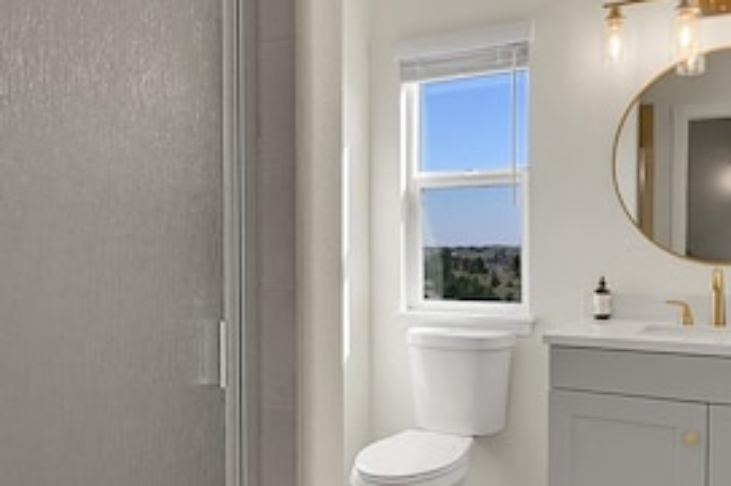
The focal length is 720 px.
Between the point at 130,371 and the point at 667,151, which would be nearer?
the point at 130,371

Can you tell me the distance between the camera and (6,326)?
0.86 metres

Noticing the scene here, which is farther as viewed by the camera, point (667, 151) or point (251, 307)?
point (667, 151)

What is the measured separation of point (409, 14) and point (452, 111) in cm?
45

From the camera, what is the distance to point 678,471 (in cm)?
199

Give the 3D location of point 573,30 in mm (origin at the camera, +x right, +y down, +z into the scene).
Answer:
(788, -790, 2703)

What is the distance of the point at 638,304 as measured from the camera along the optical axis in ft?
8.40

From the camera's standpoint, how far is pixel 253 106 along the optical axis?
3.91 ft

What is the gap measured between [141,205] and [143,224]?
26mm

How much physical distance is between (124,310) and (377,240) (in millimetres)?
2166

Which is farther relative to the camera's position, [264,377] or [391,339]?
[391,339]

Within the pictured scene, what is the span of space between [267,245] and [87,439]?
1.31 feet

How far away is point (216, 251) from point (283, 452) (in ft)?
1.13

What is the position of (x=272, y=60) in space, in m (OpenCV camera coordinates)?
(-0.14, -0.29, 1.18)

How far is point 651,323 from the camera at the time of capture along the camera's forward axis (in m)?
2.46

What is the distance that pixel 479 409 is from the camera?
2690 mm

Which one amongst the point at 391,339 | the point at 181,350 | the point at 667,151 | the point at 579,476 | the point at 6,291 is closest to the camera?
the point at 6,291

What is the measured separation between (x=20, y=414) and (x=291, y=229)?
0.47 metres

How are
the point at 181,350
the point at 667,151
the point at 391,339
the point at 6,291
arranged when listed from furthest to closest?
the point at 391,339 → the point at 667,151 → the point at 181,350 → the point at 6,291

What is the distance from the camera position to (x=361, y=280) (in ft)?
10.1

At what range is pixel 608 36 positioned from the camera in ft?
8.55

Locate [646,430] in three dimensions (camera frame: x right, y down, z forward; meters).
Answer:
(0.82, 0.55, 2.04)

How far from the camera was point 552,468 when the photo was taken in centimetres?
218
